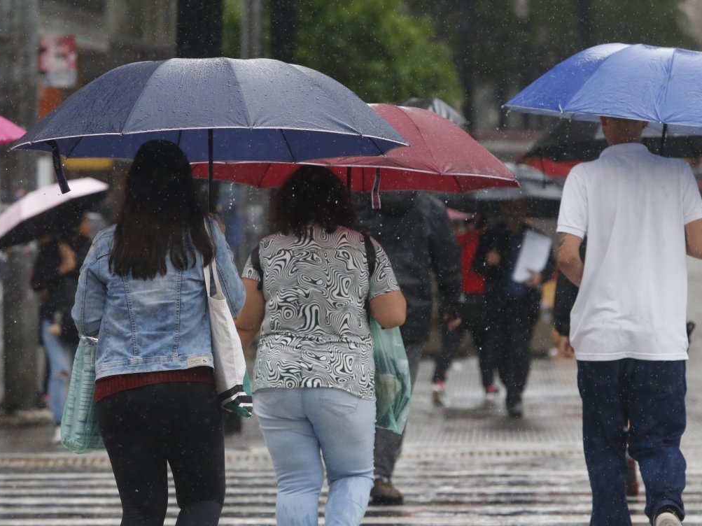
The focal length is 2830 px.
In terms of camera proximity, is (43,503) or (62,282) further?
(62,282)

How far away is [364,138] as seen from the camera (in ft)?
36.5

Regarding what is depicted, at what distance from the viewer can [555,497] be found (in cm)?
1586

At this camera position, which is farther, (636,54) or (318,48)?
(318,48)

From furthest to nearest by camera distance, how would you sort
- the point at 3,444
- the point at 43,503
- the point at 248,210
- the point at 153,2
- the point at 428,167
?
the point at 153,2 → the point at 248,210 → the point at 3,444 → the point at 43,503 → the point at 428,167

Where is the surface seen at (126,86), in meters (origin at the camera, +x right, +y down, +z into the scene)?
(-0.79, -0.62, 9.91)

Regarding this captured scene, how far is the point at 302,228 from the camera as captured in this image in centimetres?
1066

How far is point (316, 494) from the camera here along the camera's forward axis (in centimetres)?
1057

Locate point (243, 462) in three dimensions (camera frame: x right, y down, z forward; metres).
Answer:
(-0.72, 1.34, 18.92)

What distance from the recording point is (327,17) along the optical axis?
59.8m

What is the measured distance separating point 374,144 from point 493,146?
2547 centimetres

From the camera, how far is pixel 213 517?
9462 millimetres

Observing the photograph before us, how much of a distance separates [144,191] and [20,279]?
13.5 meters

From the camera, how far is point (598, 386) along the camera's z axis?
11099 millimetres

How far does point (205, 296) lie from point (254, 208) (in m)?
32.9

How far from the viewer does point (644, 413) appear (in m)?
11.0

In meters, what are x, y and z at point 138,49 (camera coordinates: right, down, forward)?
(-3.61, -3.62, 48.01)

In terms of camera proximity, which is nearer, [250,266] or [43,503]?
[250,266]

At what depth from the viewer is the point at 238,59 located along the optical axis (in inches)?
402

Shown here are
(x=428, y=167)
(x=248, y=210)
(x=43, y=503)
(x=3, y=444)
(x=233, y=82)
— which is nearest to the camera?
(x=233, y=82)

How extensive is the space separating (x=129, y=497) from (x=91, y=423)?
1.43ft

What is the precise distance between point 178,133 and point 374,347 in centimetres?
141

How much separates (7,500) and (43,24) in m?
33.1
